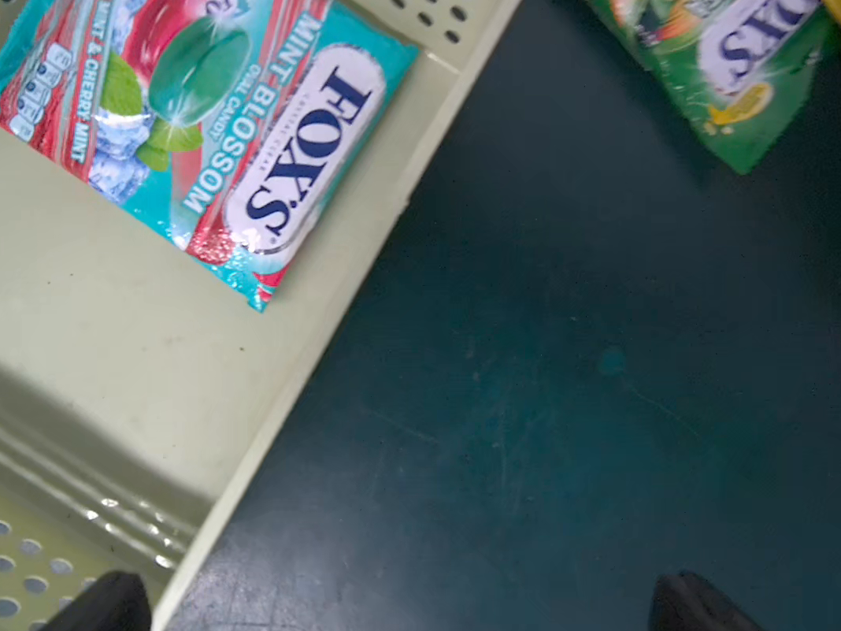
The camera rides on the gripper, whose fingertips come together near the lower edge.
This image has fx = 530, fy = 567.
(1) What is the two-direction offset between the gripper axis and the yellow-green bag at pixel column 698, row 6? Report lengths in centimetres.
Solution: 14.6 centimetres right, then 9.4 centimetres up
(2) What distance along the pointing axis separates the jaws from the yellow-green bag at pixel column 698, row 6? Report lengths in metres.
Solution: 0.228 metres
